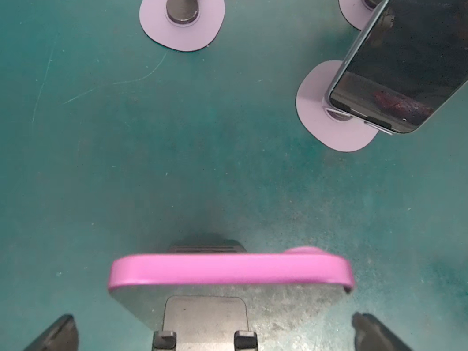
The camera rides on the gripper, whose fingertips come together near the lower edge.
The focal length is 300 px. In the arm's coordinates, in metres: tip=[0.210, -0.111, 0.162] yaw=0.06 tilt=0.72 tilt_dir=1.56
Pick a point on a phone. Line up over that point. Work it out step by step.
Phone: pixel (230, 273)
Where the gripper would land: (204, 281)
Gap right in the picture ≈ 0.002 m
Gap up in the picture ≈ 0.020 m
Picture right, in the arm's axes = (cos(yaw), sin(yaw)) = (cos(0.06), sin(0.06)) = (0.998, 0.060)
Picture up, in the arm's axes = (-sin(yaw), cos(yaw)) = (-0.060, 0.998)
Move = gap right * picture right + gap up * picture up = 0.002 * (0.998, 0.060) + 0.020 * (-0.060, 0.998) = (0.001, 0.020) m
New position = tip + move = (0.210, -0.111) + (0.001, 0.020) = (0.211, -0.091) m
Length of the move = sqrt(0.001^2 + 0.020^2) = 0.02002 m
Lined up before the move (within 0.02 m)? 0.02002 >= 0.02, so no
